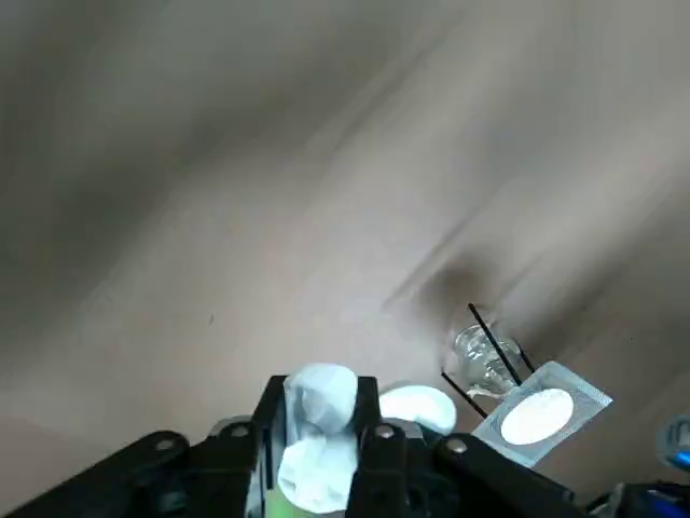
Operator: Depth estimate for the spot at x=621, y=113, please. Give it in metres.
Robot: approx. 0.434 m
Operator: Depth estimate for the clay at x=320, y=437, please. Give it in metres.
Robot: approx. 0.139 m
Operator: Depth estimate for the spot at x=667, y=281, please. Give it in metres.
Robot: approx. 0.575 m
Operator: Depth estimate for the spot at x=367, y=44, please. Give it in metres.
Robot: approx. 0.348 m
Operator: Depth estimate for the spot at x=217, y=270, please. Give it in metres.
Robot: approx. 0.415 m
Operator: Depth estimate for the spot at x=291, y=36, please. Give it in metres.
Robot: approx. 0.333 m
